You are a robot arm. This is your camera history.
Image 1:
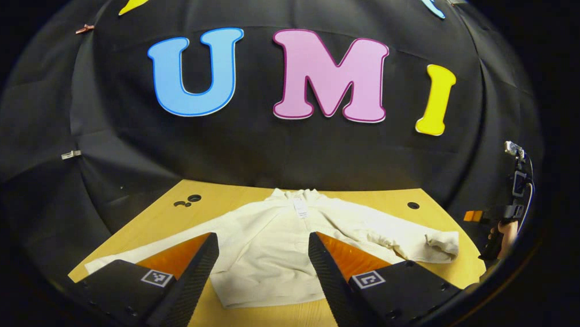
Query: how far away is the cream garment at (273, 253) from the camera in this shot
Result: 14.5 in
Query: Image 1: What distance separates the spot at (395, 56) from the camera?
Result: 16.0 in
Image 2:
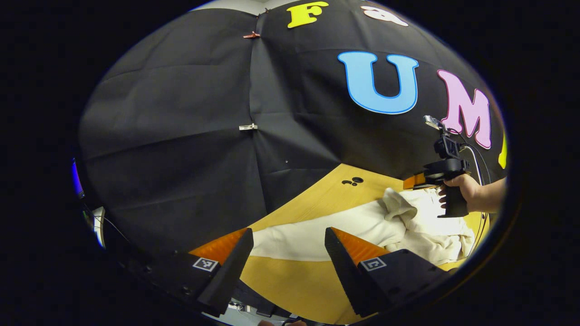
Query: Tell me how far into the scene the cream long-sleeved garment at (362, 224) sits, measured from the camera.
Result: 13.9 in
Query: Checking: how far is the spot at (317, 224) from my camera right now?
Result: 15.0 in
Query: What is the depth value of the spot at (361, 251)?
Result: 3.5 in
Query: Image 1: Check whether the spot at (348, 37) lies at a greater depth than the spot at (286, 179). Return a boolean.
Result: false
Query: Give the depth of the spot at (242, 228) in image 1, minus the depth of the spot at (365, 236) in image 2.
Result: 5.9 in
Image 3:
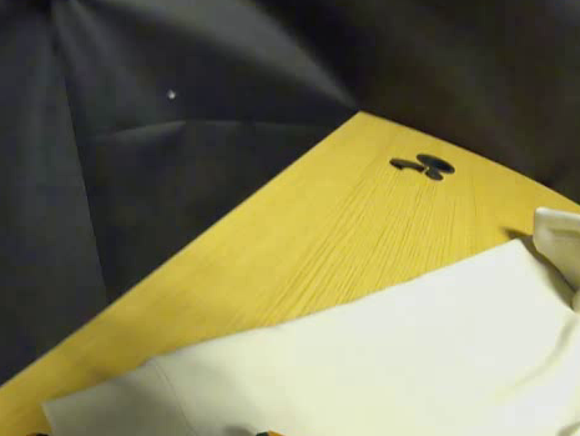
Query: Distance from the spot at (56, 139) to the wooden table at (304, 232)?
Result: 14.7 in
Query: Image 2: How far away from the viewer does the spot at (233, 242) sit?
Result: 4.4 in
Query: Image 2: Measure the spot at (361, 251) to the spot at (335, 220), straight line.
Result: 12.7 in
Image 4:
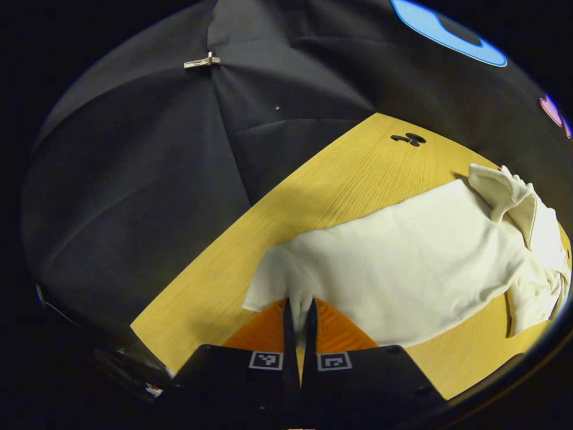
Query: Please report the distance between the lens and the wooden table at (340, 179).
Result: 10.9 in
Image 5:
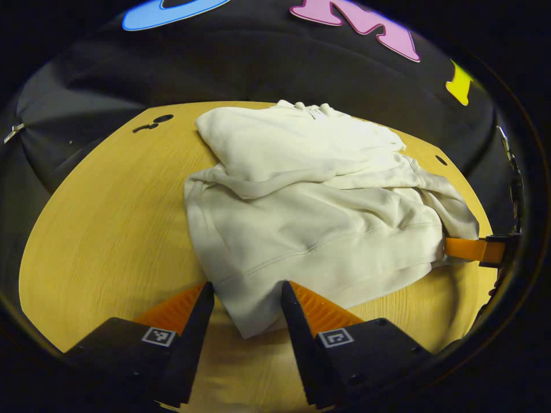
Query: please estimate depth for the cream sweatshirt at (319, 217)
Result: 7.0 in
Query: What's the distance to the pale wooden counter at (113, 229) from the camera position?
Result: 5.9 in
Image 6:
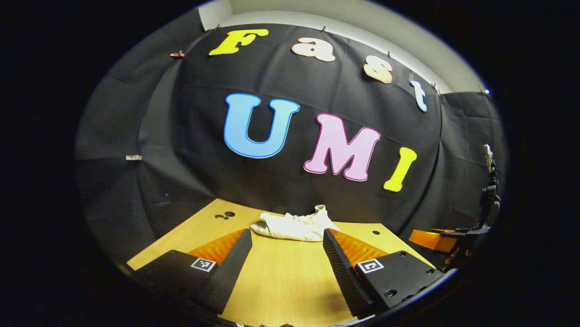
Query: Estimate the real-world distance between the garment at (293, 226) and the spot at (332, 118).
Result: 22.9 in
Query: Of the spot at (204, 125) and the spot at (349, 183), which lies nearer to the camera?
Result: the spot at (204, 125)
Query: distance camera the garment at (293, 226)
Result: 23.9 in
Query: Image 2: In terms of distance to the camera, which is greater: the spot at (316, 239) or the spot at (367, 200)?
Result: the spot at (367, 200)
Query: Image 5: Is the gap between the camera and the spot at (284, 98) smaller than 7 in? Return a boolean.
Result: false
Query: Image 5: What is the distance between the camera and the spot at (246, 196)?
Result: 6.8 in
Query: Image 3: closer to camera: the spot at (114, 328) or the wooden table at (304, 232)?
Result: the spot at (114, 328)
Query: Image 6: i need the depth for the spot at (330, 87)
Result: 22.4 in
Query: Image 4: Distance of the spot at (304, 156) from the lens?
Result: 23.1 in
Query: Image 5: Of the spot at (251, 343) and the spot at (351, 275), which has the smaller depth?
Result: the spot at (251, 343)
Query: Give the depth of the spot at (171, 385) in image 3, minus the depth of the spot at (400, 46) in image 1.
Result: -8.2 in
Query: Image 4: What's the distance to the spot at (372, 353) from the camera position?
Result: 2.3 in
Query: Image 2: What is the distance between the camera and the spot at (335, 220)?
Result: 15.2 in
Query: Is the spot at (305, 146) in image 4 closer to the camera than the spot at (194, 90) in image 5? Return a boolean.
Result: false
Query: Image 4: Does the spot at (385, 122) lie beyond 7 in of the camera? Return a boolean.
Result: true
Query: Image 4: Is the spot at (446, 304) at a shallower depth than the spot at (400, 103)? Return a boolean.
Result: true
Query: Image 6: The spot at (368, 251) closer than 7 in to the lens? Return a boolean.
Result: true
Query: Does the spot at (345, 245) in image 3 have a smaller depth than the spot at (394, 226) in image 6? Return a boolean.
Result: true
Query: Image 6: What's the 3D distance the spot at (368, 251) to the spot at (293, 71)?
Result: 29.6 in
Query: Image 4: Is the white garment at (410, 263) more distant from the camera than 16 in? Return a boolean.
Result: false
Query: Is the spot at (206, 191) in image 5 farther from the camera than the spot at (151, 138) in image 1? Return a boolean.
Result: false
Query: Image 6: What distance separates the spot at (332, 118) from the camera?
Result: 23.8 in
